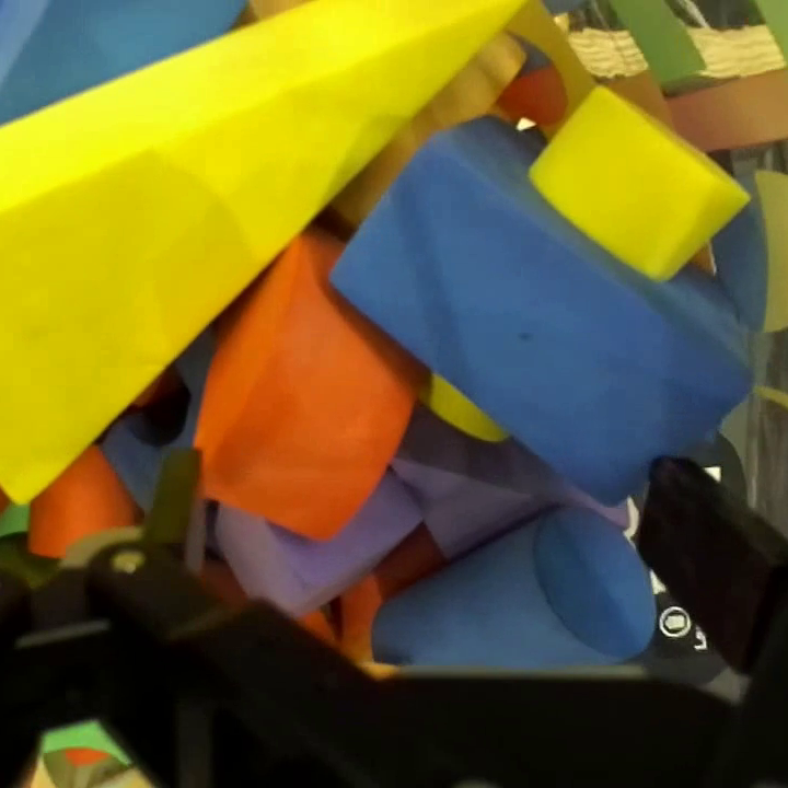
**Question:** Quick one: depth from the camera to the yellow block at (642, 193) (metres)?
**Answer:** 0.153 metres

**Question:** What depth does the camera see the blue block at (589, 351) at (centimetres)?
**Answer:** 15.4 centimetres

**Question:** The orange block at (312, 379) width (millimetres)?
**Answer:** 46 millimetres

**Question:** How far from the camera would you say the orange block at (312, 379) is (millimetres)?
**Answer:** 167 millimetres

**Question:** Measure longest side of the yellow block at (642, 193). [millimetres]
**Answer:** 36 millimetres

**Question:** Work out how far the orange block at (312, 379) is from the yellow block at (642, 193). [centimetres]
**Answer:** 7.3 centimetres

